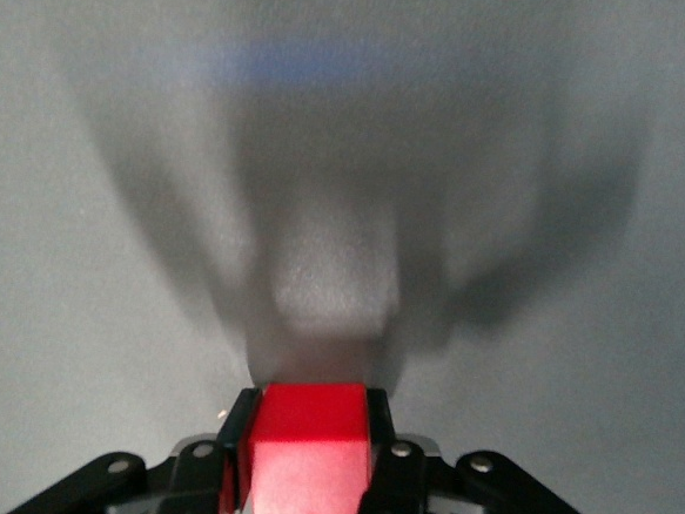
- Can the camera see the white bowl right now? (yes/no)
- No.
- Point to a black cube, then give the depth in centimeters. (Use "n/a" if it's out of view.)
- n/a
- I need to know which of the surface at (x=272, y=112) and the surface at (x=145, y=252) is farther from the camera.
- It would be the surface at (x=145, y=252).
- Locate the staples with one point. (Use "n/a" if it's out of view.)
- n/a
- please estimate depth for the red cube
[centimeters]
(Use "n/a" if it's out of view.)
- Roughly 12.1 cm from the viewpoint.
